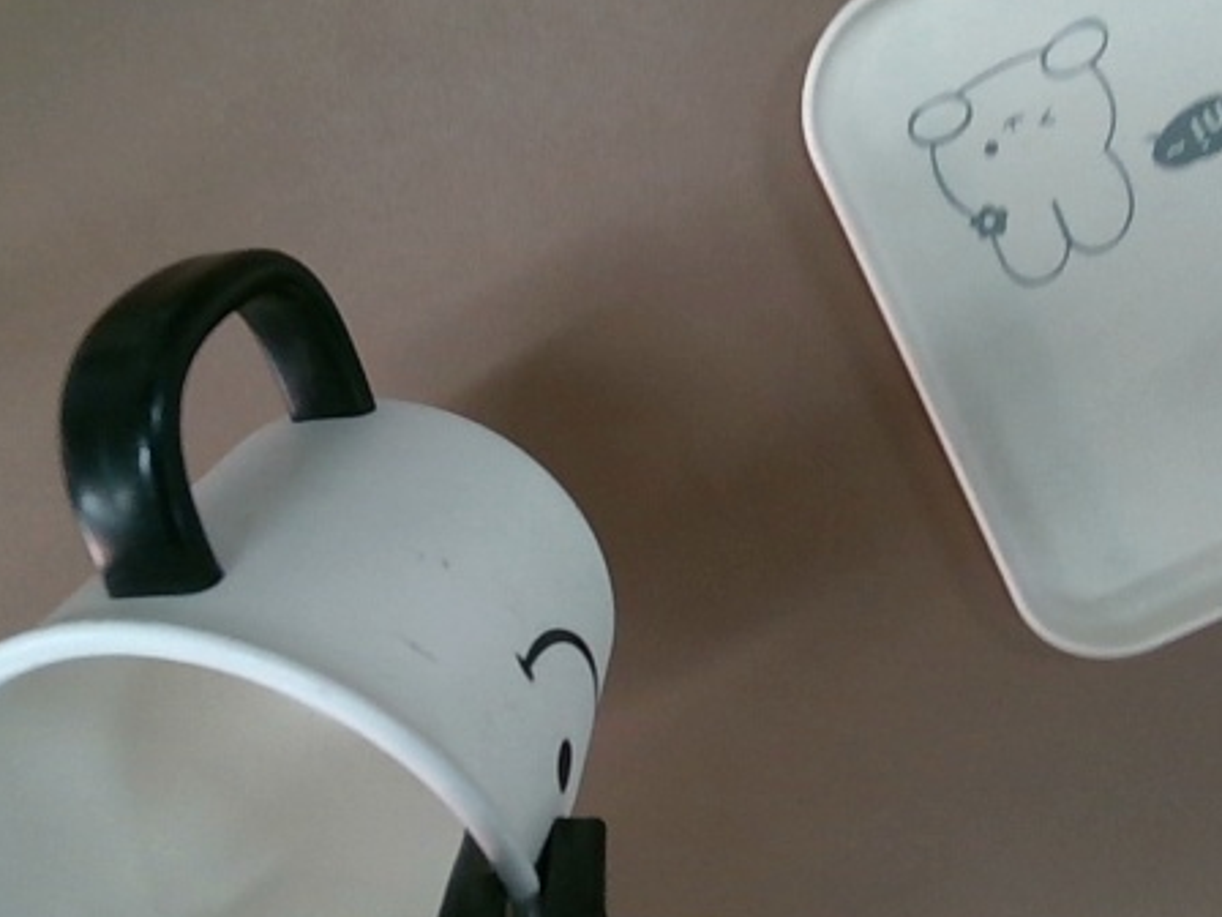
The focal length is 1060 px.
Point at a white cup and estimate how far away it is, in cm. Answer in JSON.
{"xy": [246, 746], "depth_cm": 20.0}
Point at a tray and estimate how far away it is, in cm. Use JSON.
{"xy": [1136, 140], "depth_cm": 29.7}
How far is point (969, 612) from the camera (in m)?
0.341
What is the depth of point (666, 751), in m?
0.358
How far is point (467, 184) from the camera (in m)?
0.308
